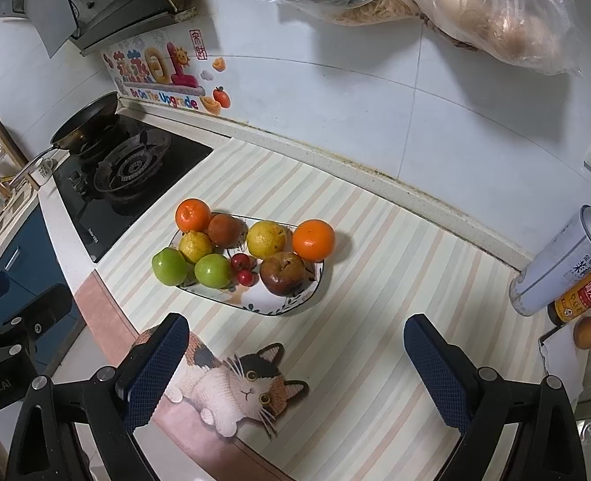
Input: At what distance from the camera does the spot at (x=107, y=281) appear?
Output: 0.46 m
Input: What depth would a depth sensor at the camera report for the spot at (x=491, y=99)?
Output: 0.24 m
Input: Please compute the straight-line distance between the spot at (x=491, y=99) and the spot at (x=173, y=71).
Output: 0.74 m
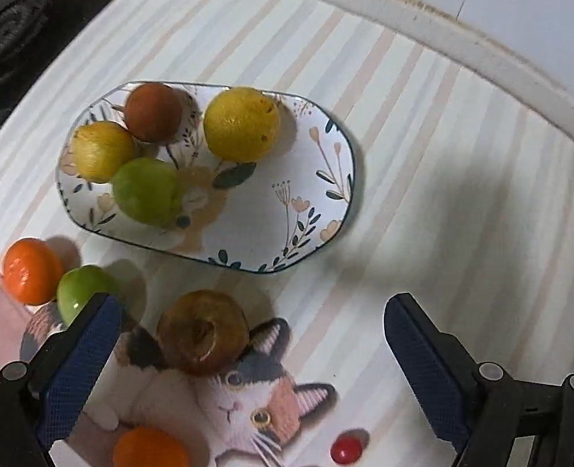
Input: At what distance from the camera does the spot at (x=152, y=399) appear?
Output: 0.27 m
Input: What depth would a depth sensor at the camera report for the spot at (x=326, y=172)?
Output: 0.29 m
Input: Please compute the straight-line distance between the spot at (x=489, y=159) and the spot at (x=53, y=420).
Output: 0.37 m
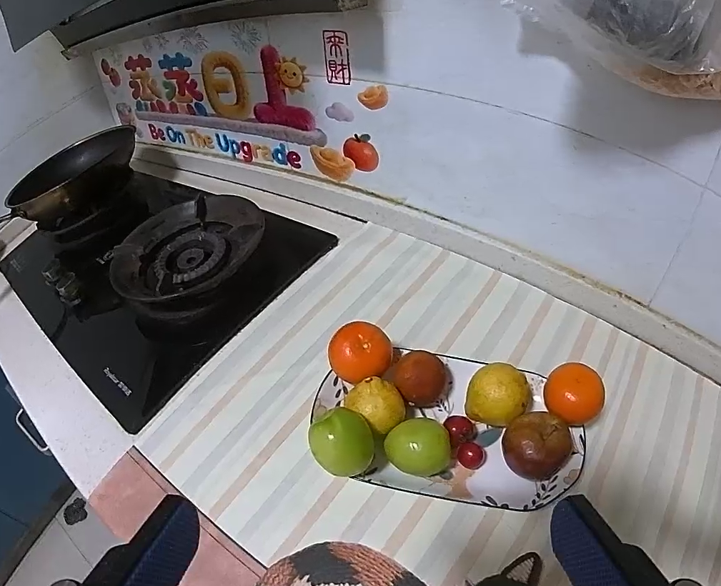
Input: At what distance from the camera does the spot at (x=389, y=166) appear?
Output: 0.61 m
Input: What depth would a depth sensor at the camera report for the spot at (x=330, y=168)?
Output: 0.68 m
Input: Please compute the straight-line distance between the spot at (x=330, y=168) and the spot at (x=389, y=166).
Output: 0.12 m
